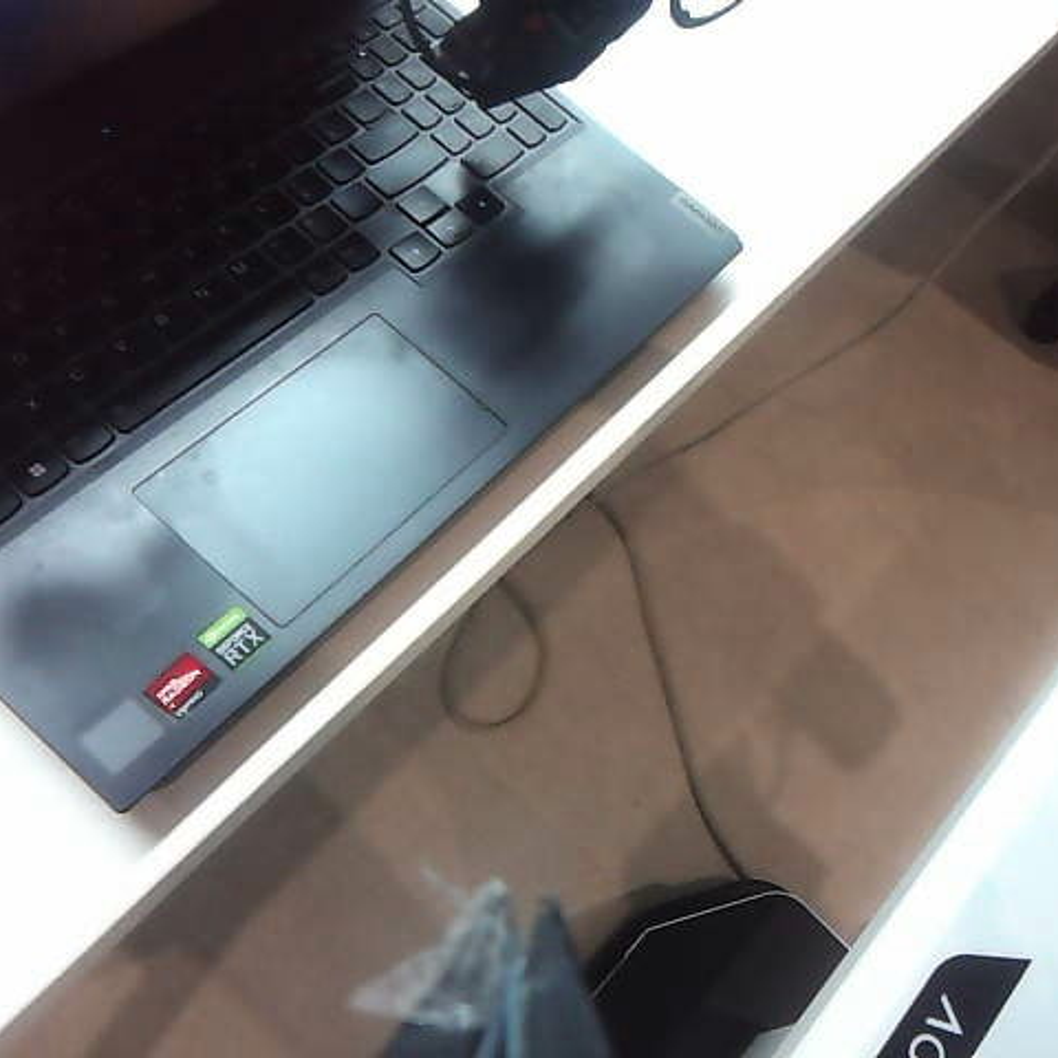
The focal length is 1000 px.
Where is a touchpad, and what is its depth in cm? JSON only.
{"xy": [320, 463], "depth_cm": 38.4}
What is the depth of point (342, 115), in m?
0.457
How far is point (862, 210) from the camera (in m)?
0.528
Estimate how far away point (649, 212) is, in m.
0.475
